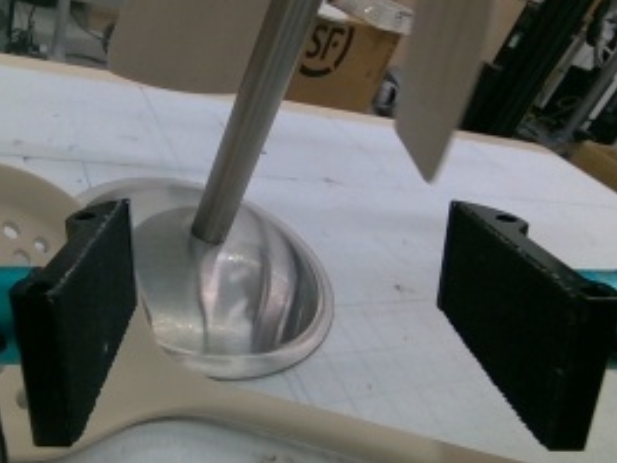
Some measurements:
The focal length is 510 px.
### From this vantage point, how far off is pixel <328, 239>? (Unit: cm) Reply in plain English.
Along the camera's viewing axis, pixel <328, 239> is 33.0 cm out.

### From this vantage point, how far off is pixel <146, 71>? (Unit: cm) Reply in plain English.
Along the camera's viewing axis, pixel <146, 71> is 21.1 cm out.

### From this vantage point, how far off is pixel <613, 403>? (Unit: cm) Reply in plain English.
Along the camera's viewing axis, pixel <613, 403> is 30.7 cm out.

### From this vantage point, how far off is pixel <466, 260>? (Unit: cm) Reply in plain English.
Along the camera's viewing axis, pixel <466, 260> is 9.9 cm out.

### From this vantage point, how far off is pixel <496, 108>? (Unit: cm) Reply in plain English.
Along the camera's viewing axis, pixel <496, 108> is 157.6 cm out.

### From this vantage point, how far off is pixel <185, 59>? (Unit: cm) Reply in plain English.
Along the camera's viewing axis, pixel <185, 59> is 21.2 cm out.

